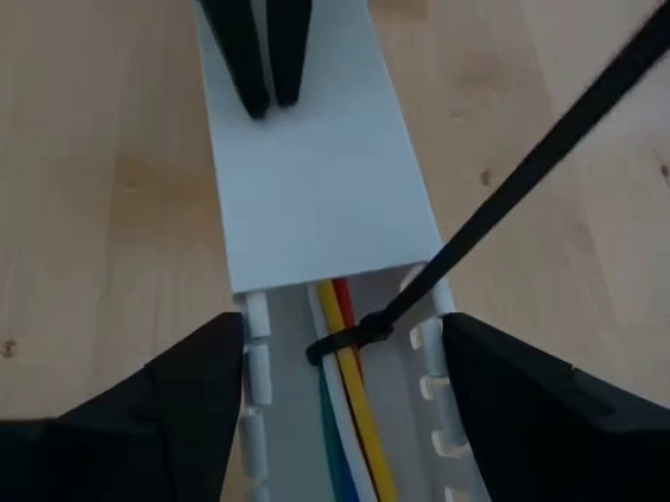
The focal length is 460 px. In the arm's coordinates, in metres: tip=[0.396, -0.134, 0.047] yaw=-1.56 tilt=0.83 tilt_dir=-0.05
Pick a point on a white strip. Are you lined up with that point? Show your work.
White strip: at (331, 370)
Going straight down, the gripper lands at: (330, 349)
Gap right in the picture ≈ 0.001 m
Gap up in the picture ≈ -0.005 m
Picture right, in the arm's axes = (cos(yaw), sin(yaw)) = (cos(-1.56), sin(-1.56)) = (0.011, -1.000)
Picture up, in the arm's axes = (-sin(yaw), cos(yaw)) = (1.000, 0.011)
Move = gap right × picture right + gap up × picture up = 0.001 × (0.011, -1.000) + (-0.005) × (1.000, 0.011) = (-0.005, -0.001) m
Target = tip + move = (0.396, -0.134) + (-0.005, -0.001) = (0.391, -0.135) m
Length of the move = √((-0.005)² + (-0.001)²) = 0.005 m
Lined up (within 0.02 m)? 0.005 < 0.02, so yes
